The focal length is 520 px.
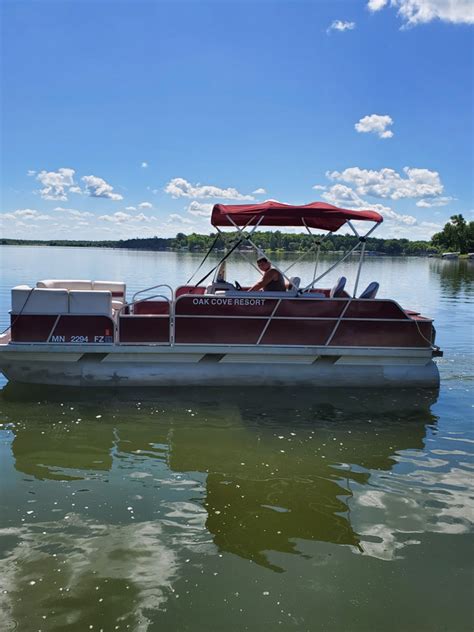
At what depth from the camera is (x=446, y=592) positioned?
388cm

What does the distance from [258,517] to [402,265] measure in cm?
7513

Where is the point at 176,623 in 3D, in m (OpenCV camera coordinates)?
(-0.41, 2.09, 3.52)

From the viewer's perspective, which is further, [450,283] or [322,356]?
[450,283]

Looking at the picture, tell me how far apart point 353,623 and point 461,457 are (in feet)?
11.2

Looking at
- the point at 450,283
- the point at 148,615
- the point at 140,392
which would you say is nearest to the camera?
the point at 148,615

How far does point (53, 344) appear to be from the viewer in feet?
26.8

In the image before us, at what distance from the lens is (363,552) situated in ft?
14.3

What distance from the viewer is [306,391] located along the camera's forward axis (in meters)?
8.79

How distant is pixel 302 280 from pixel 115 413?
24.8 m

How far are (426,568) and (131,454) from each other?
138 inches

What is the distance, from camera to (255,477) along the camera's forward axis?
5691 mm

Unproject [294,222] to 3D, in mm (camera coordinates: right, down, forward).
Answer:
(1068, -1737, 9633)

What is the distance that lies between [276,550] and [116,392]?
4.70 metres

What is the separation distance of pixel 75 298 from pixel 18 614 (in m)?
5.34

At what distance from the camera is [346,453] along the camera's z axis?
6.43 metres

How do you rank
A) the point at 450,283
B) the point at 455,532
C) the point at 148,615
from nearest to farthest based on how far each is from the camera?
1. the point at 148,615
2. the point at 455,532
3. the point at 450,283

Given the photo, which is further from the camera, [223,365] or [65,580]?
[223,365]

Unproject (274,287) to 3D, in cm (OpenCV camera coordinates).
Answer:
(64, -49, 888)

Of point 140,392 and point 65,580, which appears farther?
point 140,392

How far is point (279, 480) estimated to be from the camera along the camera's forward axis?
5.64 metres

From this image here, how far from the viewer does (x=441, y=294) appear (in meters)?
28.7

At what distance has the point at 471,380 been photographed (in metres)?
9.91
